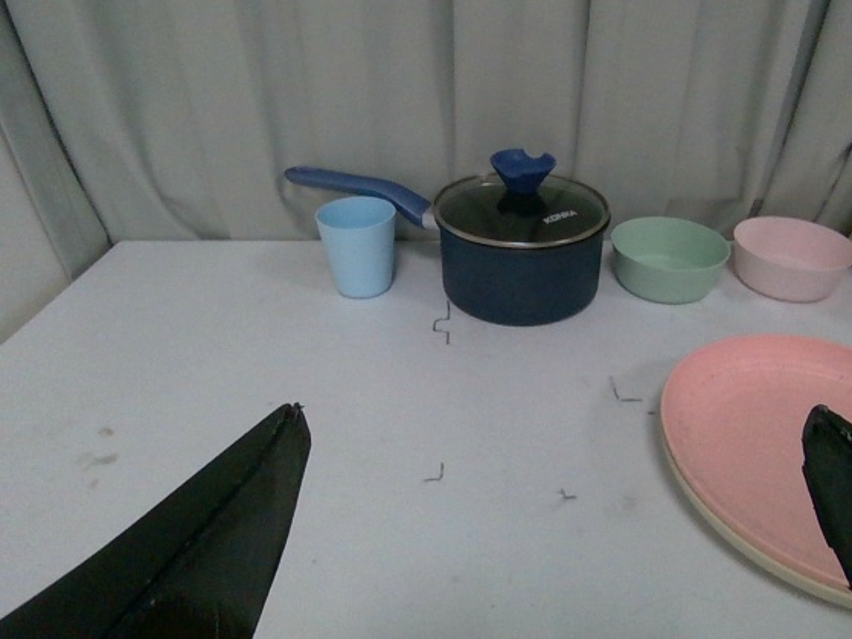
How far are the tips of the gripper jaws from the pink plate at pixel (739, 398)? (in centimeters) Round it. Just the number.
42

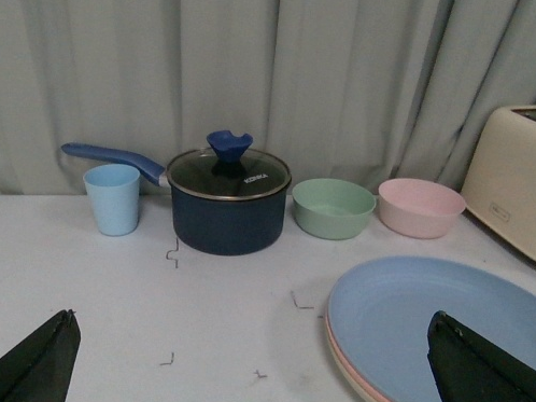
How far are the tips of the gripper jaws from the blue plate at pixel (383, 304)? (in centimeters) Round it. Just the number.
42

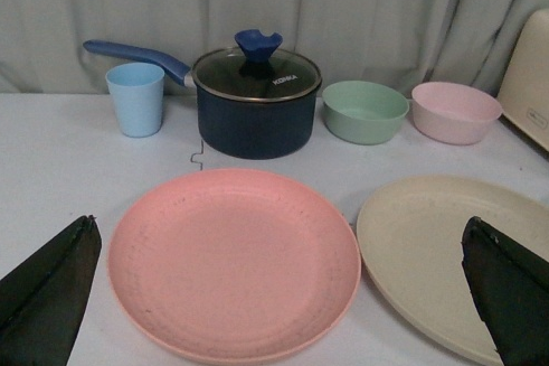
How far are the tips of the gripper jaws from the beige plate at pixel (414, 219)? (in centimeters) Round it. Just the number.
42

